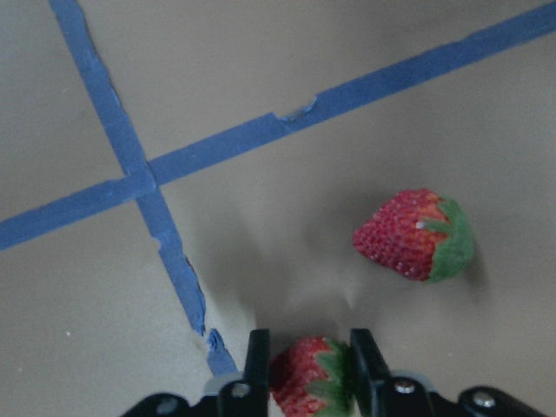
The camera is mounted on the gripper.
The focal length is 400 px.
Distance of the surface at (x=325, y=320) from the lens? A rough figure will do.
~160 millimeters
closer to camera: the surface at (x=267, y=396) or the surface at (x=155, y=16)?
The surface at (x=267, y=396)
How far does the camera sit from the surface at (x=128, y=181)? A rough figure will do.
~149 millimeters
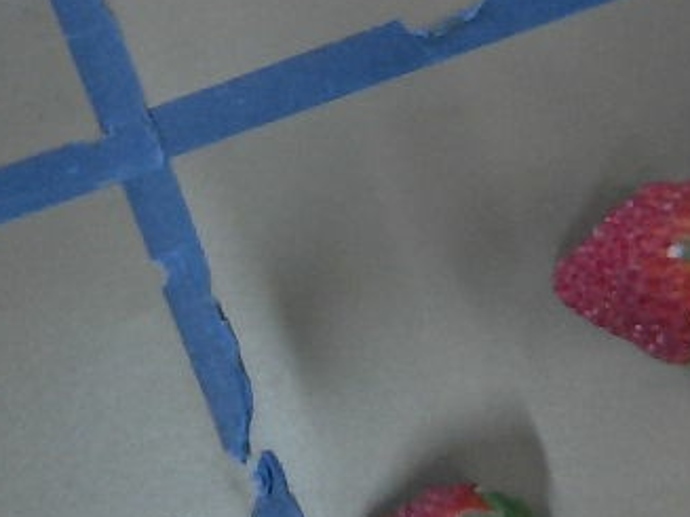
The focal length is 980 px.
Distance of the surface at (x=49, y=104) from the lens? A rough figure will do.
~184 millimeters
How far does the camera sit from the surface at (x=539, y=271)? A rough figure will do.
~183 millimeters
